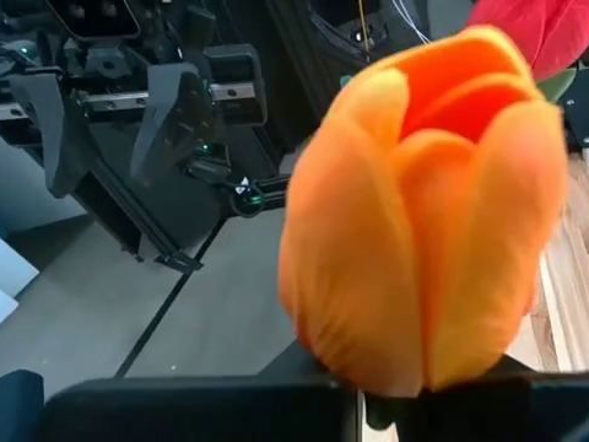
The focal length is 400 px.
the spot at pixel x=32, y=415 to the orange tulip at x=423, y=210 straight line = 144.7 cm
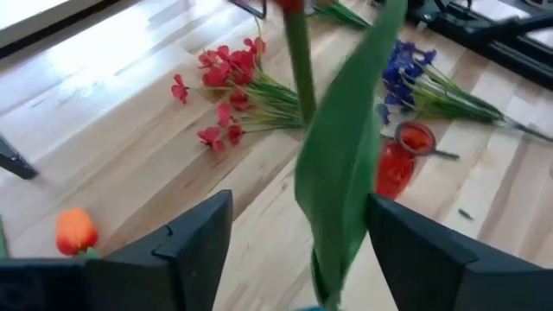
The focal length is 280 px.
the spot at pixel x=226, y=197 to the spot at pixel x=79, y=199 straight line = 28.9 cm
